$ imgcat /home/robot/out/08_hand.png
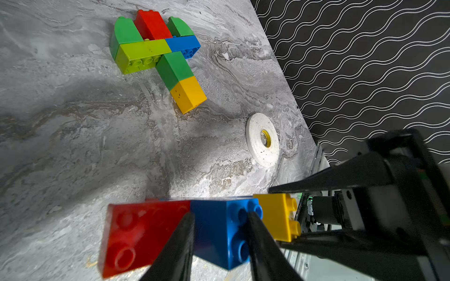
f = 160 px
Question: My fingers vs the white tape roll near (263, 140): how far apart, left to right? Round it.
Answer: 4 in right

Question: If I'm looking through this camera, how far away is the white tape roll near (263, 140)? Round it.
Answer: 15 in

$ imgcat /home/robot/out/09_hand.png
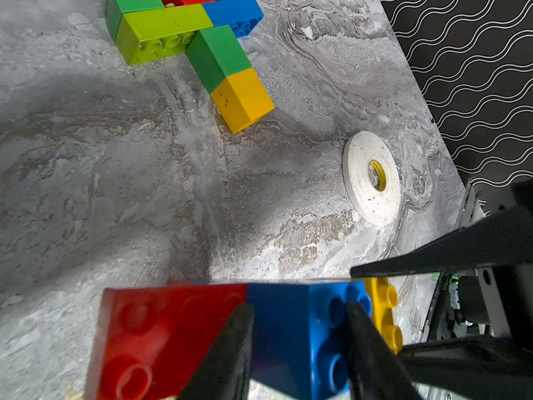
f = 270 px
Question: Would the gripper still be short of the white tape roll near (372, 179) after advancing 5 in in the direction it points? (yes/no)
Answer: Yes

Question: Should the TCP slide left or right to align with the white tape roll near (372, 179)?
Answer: Right

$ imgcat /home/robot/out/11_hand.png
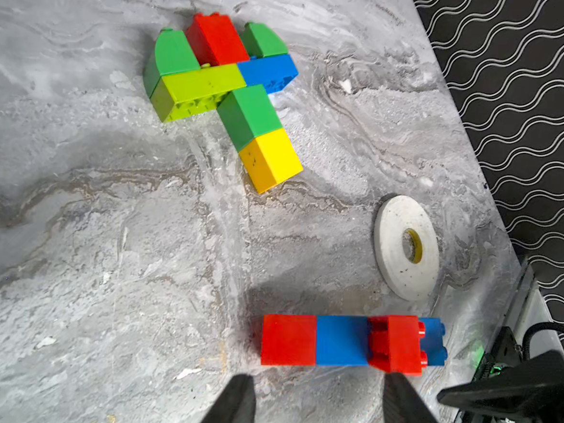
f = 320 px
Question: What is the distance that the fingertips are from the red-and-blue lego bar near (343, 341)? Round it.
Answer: 6 in

